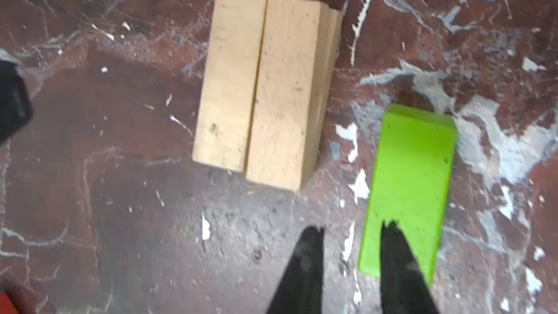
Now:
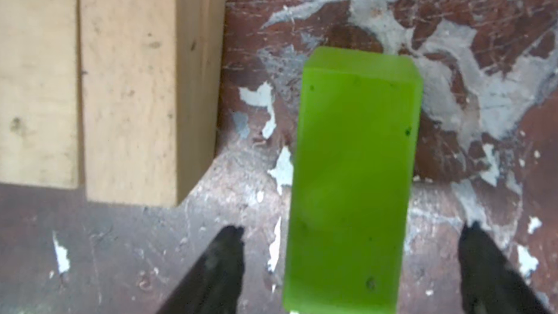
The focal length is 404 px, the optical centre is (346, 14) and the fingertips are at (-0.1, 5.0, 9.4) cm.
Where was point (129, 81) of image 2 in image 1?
[281, 109]
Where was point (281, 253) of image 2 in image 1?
[353, 246]
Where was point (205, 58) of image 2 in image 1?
[320, 102]
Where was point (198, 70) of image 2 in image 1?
[316, 108]
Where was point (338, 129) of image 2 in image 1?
[399, 162]
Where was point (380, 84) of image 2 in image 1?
[430, 133]
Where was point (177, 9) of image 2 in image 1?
[313, 70]
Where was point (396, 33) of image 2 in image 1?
[444, 100]
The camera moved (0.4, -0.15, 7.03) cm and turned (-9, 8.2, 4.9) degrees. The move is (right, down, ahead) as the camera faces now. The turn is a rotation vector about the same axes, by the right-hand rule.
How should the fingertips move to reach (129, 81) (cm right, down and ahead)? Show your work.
In image 1: (281, 109)
Lens distortion: small
With the camera's turn undone = (281, 109) rotated by (9, -8.2, -4.9) degrees = (228, 54)
Shift in x = 228 − 129 = 99 px
Pixels from centre = 228 − 346 = -118 px
Depth = (focal length × move right − pixels from centre × move ahead) / shift = (404 × 0.4 − (-118) × 7.03) / 99 = (161.6 − (-829.54)) / 99 = 991.14 / 99 = 10.0 cm
Right of the camera ≈ -5.3 cm
Down from the camera ≈ 1.5 cm
From the fingertips = (right, down, depth) − fingertips = (-5.3, 1.5, 10.0) − (-0.1, 5.0, 9.4) = (-5.2, -3.5, 0.6) cm
Is that point where the fingertips would close? no
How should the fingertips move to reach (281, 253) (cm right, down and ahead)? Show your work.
In image 1: (353, 246)
Lens distortion: small
With the camera's turn undone = (353, 246) rotated by (9, -8.2, -4.9) degrees = (312, 170)
Shift in y = 170 − 253 = -83 px
Pixels from centre = 170 − 14 = 156 px
Depth = (focal length × move down − pixels from centre × move ahead) / shift = (404 × (-0.15) − 156 × 7.03) / (-83) = (-60.6 − 1096.68) / (-83) = -1157.28 / (-83) = 13.9 cm
Right of the camera ≈ -2.3 cm
Down from the camera ≈ 7.6 cm
From the fingertips = (right, down, depth) − fingertips = (-2.3, 7.6, 13.9) − (-0.1, 5.0, 9.4) = (-2.2, 2.6, 4.5) cm
Is that point where the fingertips would close? no
